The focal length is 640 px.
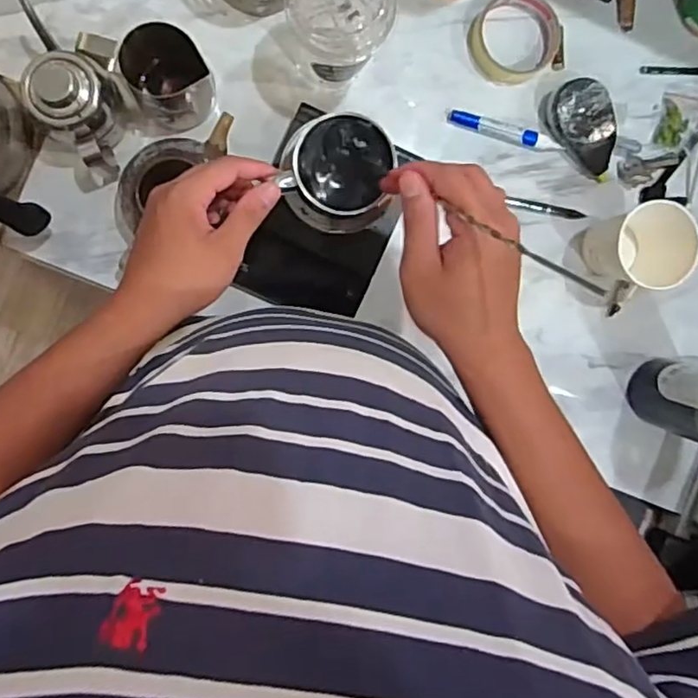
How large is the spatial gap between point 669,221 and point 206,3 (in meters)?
0.49

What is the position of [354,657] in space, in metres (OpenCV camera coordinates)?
(0.001, 0.098, 0.220)

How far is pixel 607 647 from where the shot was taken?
26.4cm

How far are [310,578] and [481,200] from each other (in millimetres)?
247

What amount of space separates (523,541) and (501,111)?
466mm

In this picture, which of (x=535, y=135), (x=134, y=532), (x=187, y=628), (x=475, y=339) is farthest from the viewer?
(x=535, y=135)

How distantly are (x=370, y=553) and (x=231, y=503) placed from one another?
58 millimetres

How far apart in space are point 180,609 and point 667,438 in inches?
23.70

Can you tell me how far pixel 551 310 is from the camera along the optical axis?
660 millimetres

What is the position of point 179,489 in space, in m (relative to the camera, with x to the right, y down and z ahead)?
(-0.069, 0.055, 0.263)

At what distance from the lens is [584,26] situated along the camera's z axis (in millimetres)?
615

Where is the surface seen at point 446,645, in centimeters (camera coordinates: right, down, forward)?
(3.3, 9.8, 23.0)

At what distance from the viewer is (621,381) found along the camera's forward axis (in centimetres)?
67.3

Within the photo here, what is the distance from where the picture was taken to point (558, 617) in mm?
262

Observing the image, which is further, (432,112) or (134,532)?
(432,112)

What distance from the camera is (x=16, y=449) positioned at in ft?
1.26

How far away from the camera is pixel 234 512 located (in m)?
0.26

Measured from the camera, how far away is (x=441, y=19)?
0.61m

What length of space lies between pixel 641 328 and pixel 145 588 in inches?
23.33

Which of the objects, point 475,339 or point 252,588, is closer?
point 252,588

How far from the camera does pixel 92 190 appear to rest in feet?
1.94

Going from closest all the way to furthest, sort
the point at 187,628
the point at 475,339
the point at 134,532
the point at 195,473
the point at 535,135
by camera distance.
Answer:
1. the point at 187,628
2. the point at 134,532
3. the point at 195,473
4. the point at 475,339
5. the point at 535,135

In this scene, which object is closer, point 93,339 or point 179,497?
point 179,497
